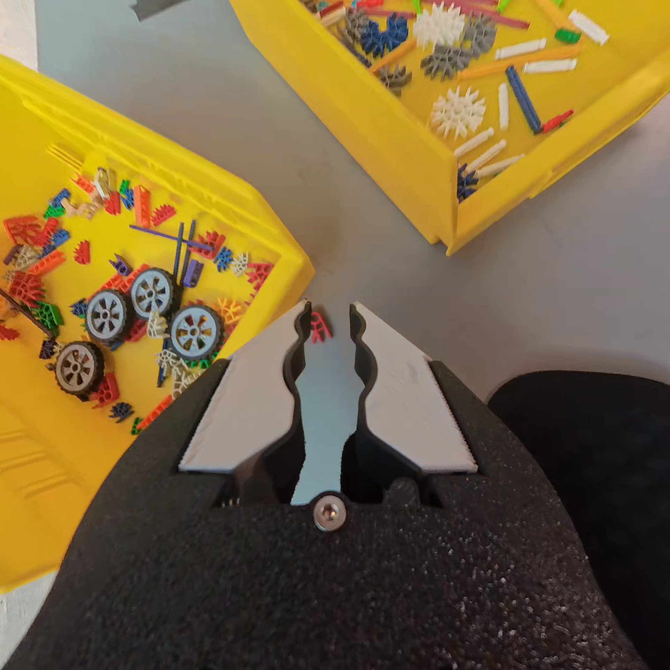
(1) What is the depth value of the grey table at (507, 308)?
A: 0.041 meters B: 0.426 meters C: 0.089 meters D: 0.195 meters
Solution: D
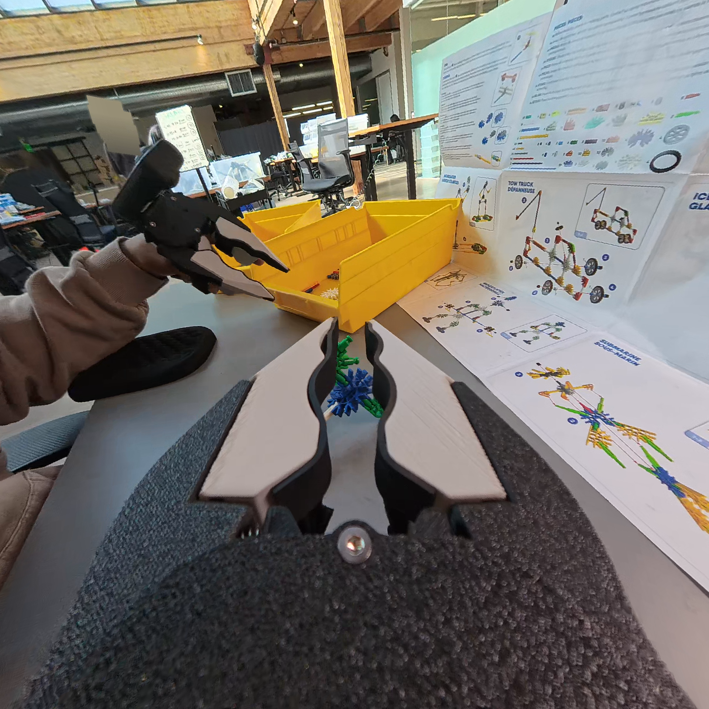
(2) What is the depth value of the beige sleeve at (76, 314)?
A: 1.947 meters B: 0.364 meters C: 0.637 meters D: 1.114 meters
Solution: B
